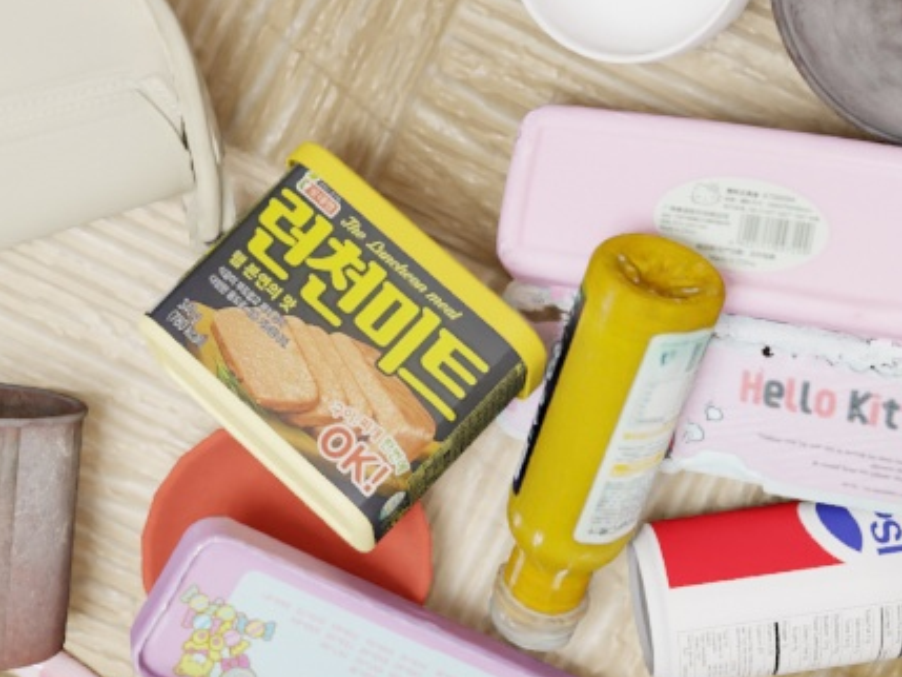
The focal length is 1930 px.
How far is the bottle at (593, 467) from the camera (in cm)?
77.0
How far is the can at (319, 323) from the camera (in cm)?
76.7
